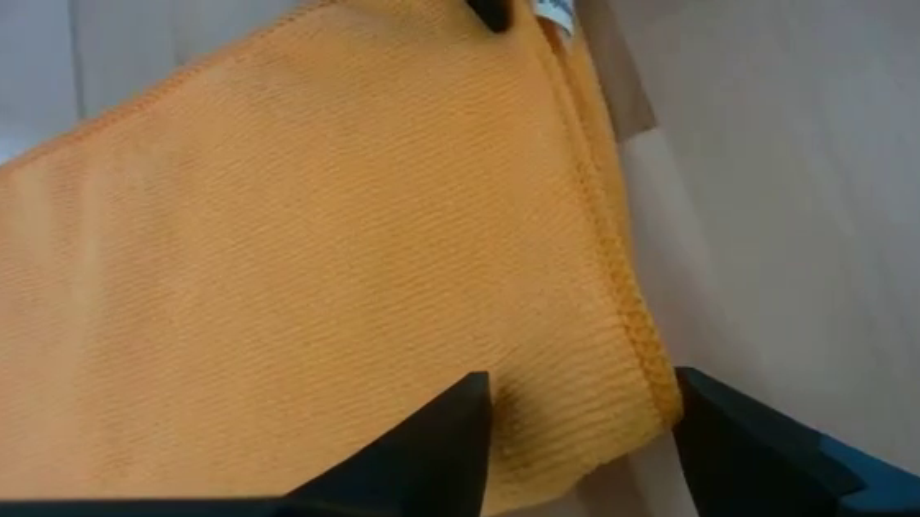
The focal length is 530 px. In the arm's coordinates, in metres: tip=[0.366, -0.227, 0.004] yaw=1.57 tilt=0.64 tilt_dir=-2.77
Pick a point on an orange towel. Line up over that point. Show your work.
Orange towel: at (317, 235)
Spot straight below the gripper: (576, 393)
Gap right in the image ≈ -0.070 m
Gap up in the image ≈ 0.044 m
Image right, in the arm's axes = (cos(yaw), sin(yaw)) = (cos(1.57), sin(1.57)) = (0.001, 1.000)
Image up, in the arm's axes = (-sin(yaw), cos(yaw)) = (-1.000, 0.001)
Move = gap right · image right + gap up · image up = -0.070 · (0.001, 1.000) + 0.044 · (-1.000, 0.001) = (-0.044, -0.070) m
Target = tip + move = (0.366, -0.227) + (-0.044, -0.070) = (0.322, -0.297) m
Length of the move = √((-0.044)² + (-0.070)²) = 0.083 m
Lined up before the move (within 0.02 m)? 0.083 ≥ 0.02, so no
